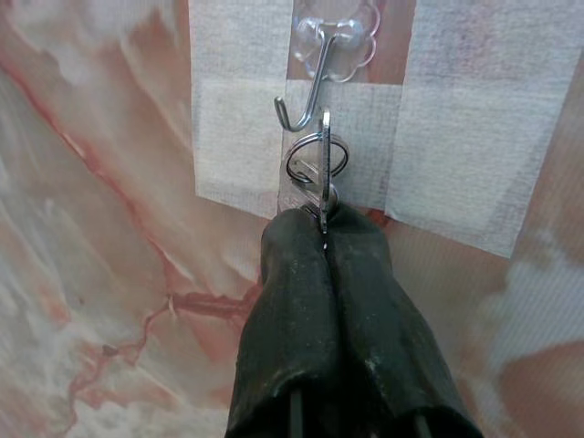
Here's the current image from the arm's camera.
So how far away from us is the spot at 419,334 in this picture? 6.1 centimeters.
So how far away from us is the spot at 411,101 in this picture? 9.3 centimeters.
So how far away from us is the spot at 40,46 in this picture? 14.4 centimeters.
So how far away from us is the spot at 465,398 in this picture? 12.0 centimeters.
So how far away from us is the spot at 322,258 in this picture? 8.5 centimeters.
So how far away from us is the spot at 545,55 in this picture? 7.8 centimeters.
